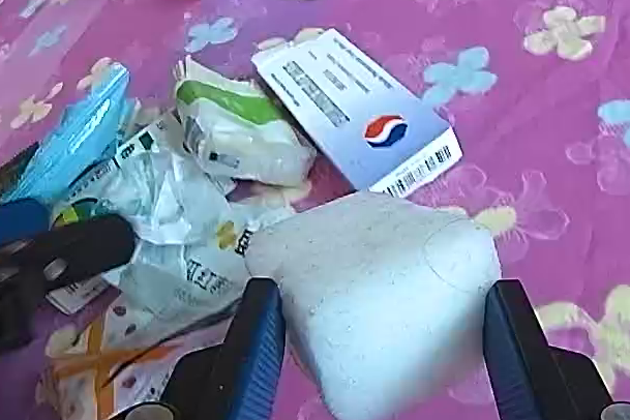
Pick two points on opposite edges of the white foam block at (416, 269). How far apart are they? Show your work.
Physical size ≈ 4.3 cm
Edge pixels: (292, 342), (489, 228)
Size in pixels = √((489 − 292)² + (342 − 228)²) = 228 px
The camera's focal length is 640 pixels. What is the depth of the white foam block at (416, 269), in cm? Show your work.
Distance from the camera = focal length × physical size ÷ size in pixels = 640 × 4.3 ÷ 228 = 12.1 cm
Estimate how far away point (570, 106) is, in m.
0.264
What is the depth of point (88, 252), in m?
0.182
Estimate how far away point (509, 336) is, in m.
0.098
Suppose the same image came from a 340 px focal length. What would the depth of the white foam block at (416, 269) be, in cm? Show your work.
Distance from the camera = focal length × physical size ÷ size in pixels = 340 × 4.3 ÷ 228 = 6.4 cm
